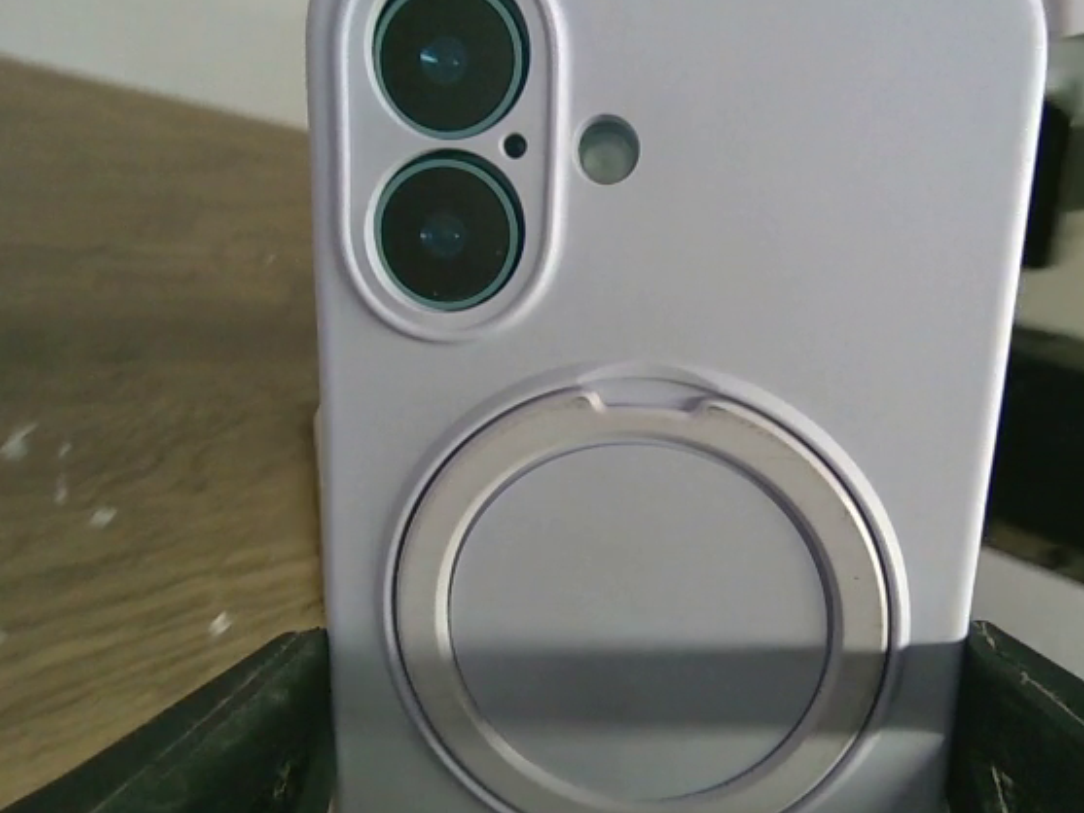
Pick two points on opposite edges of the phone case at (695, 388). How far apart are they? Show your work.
Actual size ≈ 7.3 cm
Opposite edges: (322, 388), (1003, 388)
Size in the image = 1003 − 322 = 681 px
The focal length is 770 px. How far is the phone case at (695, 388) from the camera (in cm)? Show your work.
Depth = focal length × actual size / size in the image = 770 × 7.3 / 681 = 8.3 cm
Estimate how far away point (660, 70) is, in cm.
7.5
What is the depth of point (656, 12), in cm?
7.4
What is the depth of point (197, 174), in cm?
51.9
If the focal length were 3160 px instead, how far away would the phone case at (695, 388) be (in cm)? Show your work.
Depth = focal length × actual size / size in the image = 3160 × 7.3 / 681 = 33.9 cm
